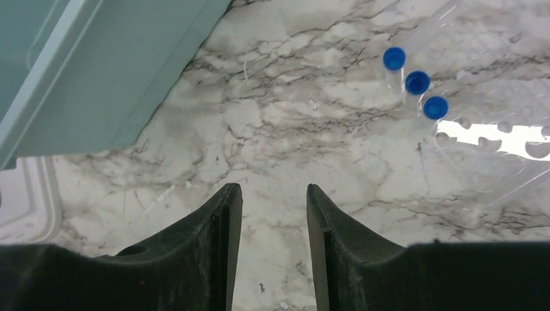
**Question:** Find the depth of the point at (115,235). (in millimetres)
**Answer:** Approx. 381mm.

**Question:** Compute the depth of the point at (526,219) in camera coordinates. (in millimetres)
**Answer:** Approx. 221mm.

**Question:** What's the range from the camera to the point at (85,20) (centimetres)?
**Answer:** Approx. 20.4cm.

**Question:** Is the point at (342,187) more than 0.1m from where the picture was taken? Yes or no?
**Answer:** Yes.

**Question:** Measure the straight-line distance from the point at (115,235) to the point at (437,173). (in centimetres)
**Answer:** Approx. 36.0cm.

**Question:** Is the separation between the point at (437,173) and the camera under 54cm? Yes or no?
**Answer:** Yes.

